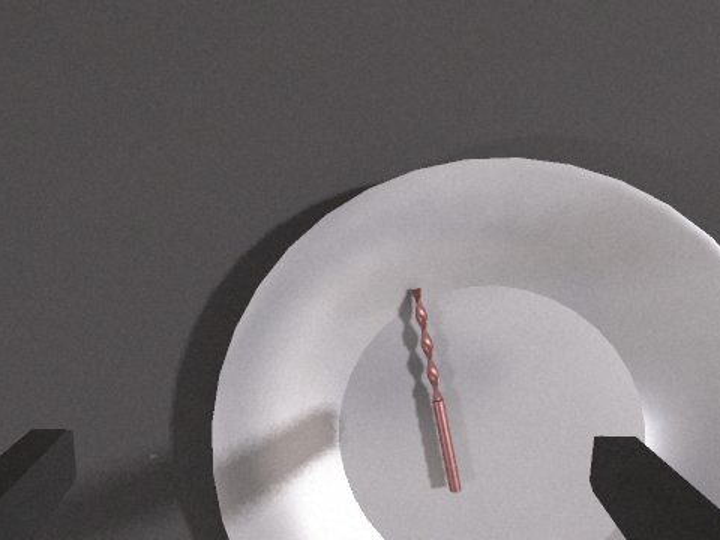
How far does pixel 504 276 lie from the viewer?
6.25 inches

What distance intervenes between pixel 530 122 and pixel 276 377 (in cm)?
9.5

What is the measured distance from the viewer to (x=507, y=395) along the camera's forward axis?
16.0 centimetres

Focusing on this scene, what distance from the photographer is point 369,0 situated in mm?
166

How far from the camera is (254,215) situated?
0.166 metres

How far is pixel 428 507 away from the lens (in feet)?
0.527

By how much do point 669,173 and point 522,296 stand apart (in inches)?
1.98

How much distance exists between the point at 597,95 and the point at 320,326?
0.096 metres

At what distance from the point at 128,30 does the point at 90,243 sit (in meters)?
0.062

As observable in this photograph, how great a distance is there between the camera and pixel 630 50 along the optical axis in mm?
164

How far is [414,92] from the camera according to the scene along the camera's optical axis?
0.542ft

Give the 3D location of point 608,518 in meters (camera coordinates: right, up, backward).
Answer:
(0.064, -0.064, -0.159)

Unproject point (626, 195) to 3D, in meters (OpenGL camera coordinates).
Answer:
(0.063, 0.018, -0.147)

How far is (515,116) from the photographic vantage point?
164mm
